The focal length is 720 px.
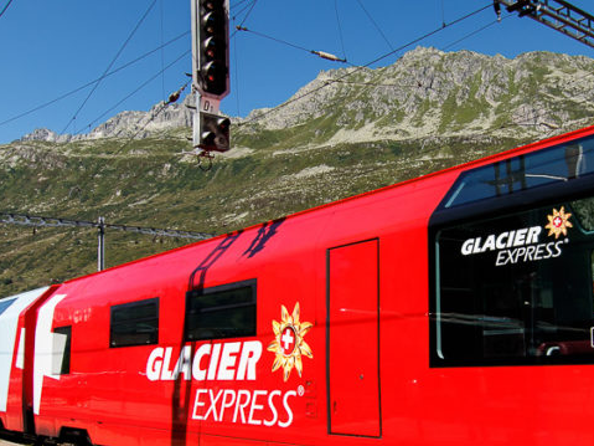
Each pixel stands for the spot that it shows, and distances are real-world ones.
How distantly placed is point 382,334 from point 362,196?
178 cm

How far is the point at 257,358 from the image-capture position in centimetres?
911

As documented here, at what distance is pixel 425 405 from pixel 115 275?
29.5ft

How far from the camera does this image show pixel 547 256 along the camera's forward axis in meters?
5.59

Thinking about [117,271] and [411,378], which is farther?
[117,271]

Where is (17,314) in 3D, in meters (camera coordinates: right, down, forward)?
(-6.40, 2.21, 18.00)

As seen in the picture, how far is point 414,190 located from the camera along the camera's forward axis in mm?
7408

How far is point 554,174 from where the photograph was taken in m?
5.74

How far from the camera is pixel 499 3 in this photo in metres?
13.3

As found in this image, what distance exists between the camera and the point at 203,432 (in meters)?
10.1

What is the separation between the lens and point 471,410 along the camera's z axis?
591 cm

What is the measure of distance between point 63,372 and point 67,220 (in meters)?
17.0

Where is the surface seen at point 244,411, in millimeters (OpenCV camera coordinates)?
(-653, 2412, 9199)

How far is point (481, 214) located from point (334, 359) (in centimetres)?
244

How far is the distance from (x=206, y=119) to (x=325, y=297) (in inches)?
149

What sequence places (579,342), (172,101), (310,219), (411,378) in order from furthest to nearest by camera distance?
(172,101) → (310,219) → (411,378) → (579,342)

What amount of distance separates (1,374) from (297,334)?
12.7 metres

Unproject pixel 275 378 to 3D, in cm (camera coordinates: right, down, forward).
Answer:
(-25, 187, 865)

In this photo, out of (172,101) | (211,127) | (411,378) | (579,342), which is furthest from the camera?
(172,101)

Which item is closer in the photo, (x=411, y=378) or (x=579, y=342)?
(x=579, y=342)

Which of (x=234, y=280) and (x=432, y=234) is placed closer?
(x=432, y=234)

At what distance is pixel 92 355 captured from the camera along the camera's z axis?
14005 millimetres

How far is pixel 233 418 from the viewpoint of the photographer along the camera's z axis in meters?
9.43
